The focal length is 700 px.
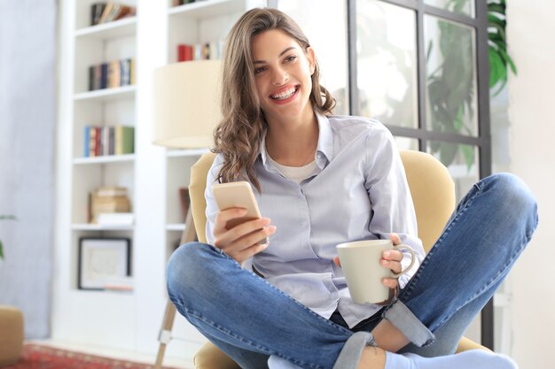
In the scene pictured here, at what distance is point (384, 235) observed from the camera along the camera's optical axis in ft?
5.07

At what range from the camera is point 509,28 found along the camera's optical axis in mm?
2957

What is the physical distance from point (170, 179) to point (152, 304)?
0.70 metres

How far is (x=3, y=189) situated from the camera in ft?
14.2

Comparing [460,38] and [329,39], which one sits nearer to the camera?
[329,39]

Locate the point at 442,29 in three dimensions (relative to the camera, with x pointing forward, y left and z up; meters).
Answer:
(2.67, -0.63, 0.59)

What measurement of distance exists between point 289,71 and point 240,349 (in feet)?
2.14

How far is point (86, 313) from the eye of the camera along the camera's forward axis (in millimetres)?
4258

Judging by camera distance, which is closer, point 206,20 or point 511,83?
point 511,83

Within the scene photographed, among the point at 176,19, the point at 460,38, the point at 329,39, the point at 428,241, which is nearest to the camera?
the point at 428,241

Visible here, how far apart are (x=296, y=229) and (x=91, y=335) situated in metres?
3.00

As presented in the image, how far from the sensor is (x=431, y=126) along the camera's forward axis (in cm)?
260

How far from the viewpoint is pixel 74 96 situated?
440 centimetres

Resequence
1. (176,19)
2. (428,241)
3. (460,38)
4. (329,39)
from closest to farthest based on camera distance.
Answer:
(428,241)
(329,39)
(460,38)
(176,19)

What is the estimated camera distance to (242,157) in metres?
1.64

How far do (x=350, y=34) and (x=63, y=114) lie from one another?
276 cm

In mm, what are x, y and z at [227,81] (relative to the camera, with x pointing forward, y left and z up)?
(1694, 121, 248)

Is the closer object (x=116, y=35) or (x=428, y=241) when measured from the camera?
(x=428, y=241)

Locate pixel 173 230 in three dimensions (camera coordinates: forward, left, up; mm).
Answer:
(3857, 572, -253)

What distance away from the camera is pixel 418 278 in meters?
1.33

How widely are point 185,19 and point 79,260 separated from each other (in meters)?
1.64

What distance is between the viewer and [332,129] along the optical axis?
5.60 ft

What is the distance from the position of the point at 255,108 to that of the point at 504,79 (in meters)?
1.69
